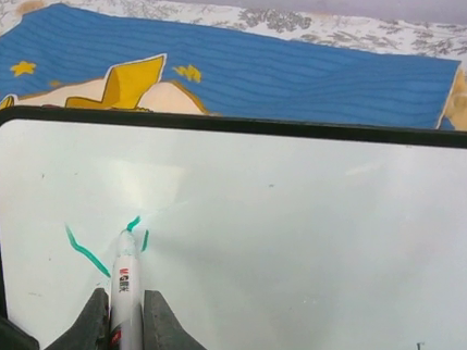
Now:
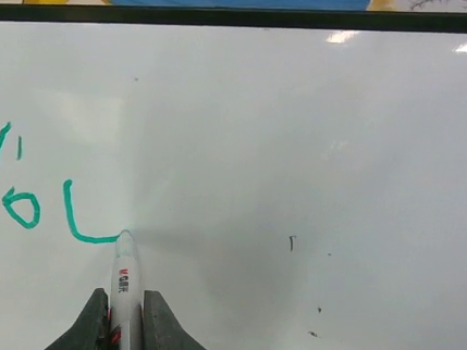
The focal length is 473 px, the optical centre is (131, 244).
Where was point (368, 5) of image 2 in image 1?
[446, 97]
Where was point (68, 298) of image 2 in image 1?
out of view
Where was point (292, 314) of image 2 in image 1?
out of view
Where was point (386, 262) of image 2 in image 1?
out of view
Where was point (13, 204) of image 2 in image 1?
hidden
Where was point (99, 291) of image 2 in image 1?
on the gripper
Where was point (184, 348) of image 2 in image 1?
on the gripper
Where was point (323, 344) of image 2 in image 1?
out of view
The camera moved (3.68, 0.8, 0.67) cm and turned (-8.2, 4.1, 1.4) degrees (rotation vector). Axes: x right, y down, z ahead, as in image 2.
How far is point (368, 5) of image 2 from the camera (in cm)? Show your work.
In image 1: (446, 97)
Lens distortion: small
Corrected for the turn = (446, 97) rotated by (8.2, -4.1, -1.4) degrees = (411, 20)
Shift in x = 411 - 368 = 43 px
Pixels from centre = 411 - 131 = 280 px
Depth = (focal length × move right - pixels from centre × move ahead) / shift = (473 × 3.68 - 280 × 0.67) / 43 = (1740.64 - 187.6) / 43 = 1553.04 / 43 = 36.1 cm
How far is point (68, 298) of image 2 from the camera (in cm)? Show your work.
In image 1: out of view, so can't triangulate
Depth by eye ≈ 23.0 cm
